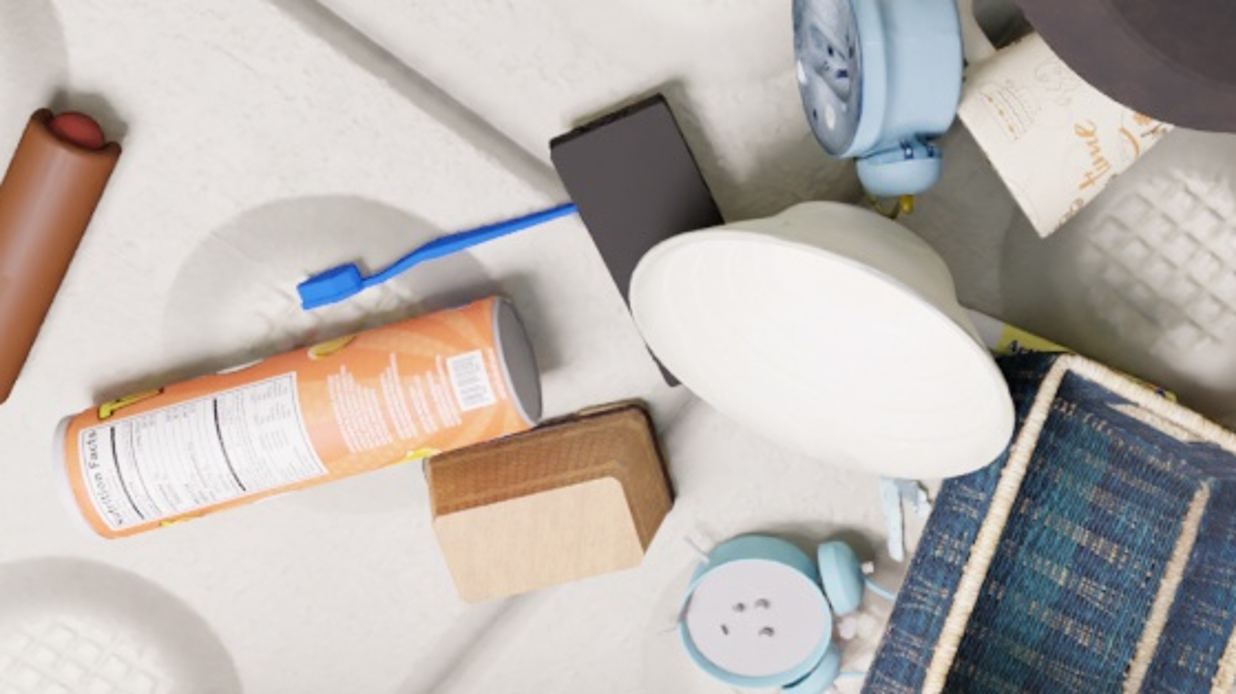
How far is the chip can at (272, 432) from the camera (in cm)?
92.6
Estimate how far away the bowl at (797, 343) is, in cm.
88.3
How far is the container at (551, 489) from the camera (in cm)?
95.0
